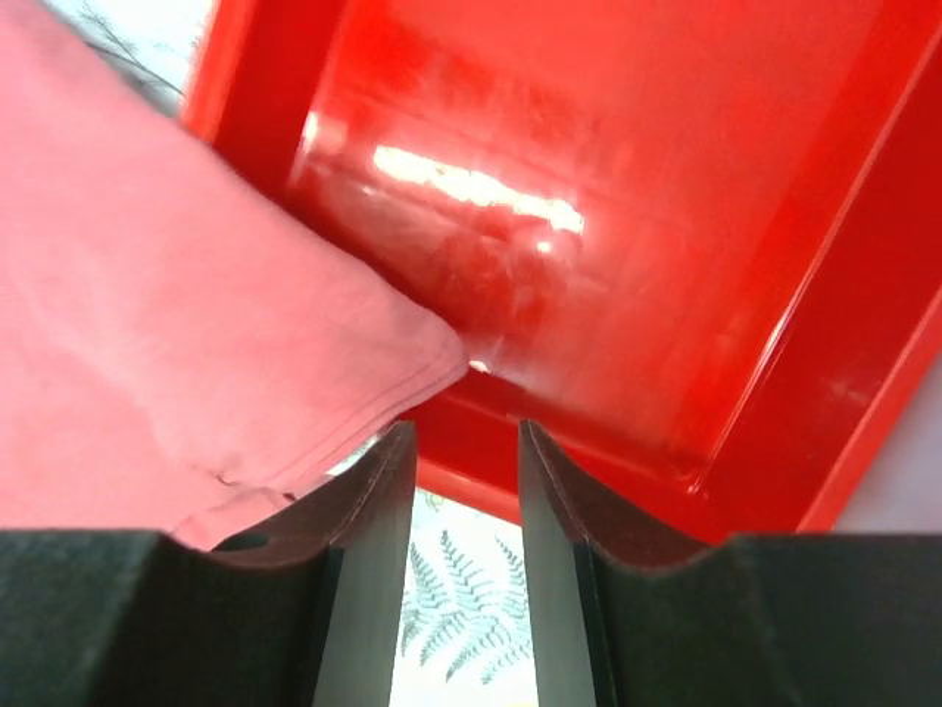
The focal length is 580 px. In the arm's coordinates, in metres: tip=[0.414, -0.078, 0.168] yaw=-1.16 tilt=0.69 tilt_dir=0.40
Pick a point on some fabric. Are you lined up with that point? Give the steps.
Fabric: at (200, 357)
Spot straight below the gripper: (467, 364)
Gap right in the image ≈ -0.100 m
Gap up in the image ≈ 0.008 m
Image right, in the arm's axes = (cos(yaw), sin(yaw)) = (cos(-1.16), sin(-1.16)) = (0.399, -0.917)
Image up, in the arm's axes = (-sin(yaw), cos(yaw)) = (0.917, 0.399)
Move = gap right × image right + gap up × image up = -0.100 × (0.399, -0.917) + 0.008 × (0.917, 0.399) = (-0.033, 0.095) m
Target = tip + move = (0.414, -0.078) + (-0.033, 0.095) = (0.381, 0.017) m
Length of the move = √((-0.033)² + 0.095²) = 0.101 m
Lined up (within 0.02 m)? 0.101 ≥ 0.02, so no
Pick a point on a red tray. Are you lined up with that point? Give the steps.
Red tray: at (666, 209)
Spot straight below the gripper: (467, 364)
Gap right in the image ≈ 0.096 m
Gap up in the image ≈ 0.067 m
Image right, in the arm's axes = (cos(yaw), sin(yaw)) = (cos(-1.16), sin(-1.16)) = (0.399, -0.917)
Image up, in the arm's axes = (-sin(yaw), cos(yaw)) = (0.917, 0.399)
Move = gap right × image right + gap up × image up = 0.096 × (0.399, -0.917) + 0.067 × (0.917, 0.399) = (0.100, -0.061) m
Target = tip + move = (0.414, -0.078) + (0.100, -0.061) = (0.514, -0.139) m
Length of the move = √(0.100² + (-0.061)²) = 0.117 m
Lined up (within 0.02 m)? 0.117 ≥ 0.02, so no
